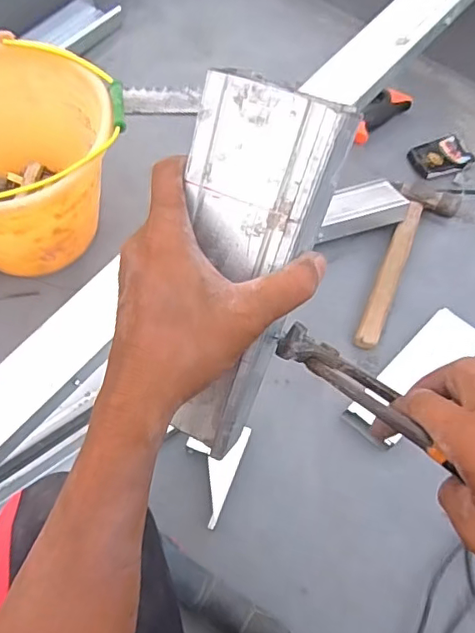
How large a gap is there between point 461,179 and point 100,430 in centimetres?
88.3

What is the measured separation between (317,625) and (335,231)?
572 millimetres

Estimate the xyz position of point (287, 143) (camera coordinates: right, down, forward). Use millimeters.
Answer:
(22, -83, 284)

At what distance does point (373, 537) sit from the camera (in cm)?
66.5

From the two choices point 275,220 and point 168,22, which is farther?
point 168,22

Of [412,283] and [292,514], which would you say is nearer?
[292,514]

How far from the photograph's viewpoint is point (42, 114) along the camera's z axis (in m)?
0.87

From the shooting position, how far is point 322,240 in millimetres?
883

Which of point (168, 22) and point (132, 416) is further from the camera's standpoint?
point (168, 22)

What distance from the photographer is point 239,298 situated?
0.943 ft

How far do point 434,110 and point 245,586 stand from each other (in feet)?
2.88

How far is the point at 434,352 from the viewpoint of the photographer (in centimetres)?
80.0

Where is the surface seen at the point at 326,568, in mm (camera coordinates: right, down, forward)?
(113, 325, 651)

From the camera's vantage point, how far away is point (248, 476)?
0.71m

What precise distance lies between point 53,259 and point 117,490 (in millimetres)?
586

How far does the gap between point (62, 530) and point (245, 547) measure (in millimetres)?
461

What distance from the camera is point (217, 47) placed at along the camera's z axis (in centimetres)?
111.3

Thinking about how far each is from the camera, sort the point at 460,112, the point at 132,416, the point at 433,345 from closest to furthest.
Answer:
1. the point at 132,416
2. the point at 433,345
3. the point at 460,112

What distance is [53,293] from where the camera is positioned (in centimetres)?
82.7

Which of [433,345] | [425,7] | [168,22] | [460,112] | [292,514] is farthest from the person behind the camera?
[168,22]

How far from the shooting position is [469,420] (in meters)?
0.28

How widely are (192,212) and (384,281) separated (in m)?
0.60

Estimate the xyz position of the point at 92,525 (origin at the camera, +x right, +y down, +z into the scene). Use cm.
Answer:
(-7.8, 11.4, 26.4)
